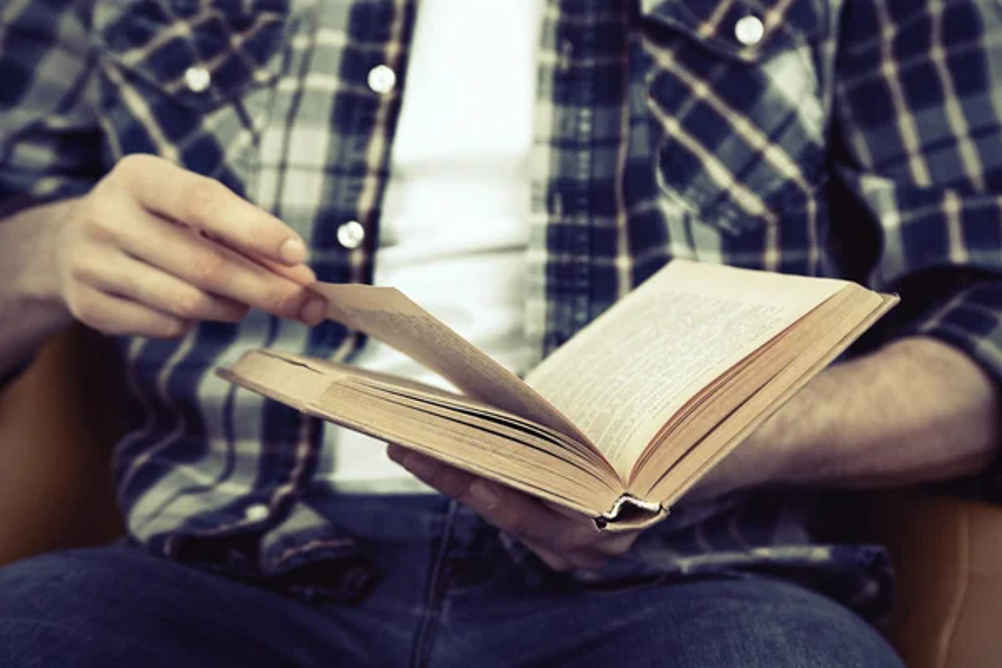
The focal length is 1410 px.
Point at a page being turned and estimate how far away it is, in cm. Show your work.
Location: (438, 349)
Opposite edges: (318, 283), (585, 440)
Size in pixels = √((585 - 318)² + (440 - 283)²) = 310 px
Actual size ≈ 10.6 cm
Depth = focal length · actual size / size in pixels = 1410 · 10.6 / 310 = 48.2 cm
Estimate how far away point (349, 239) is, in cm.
68.6
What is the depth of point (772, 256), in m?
0.67
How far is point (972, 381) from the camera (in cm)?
62.3
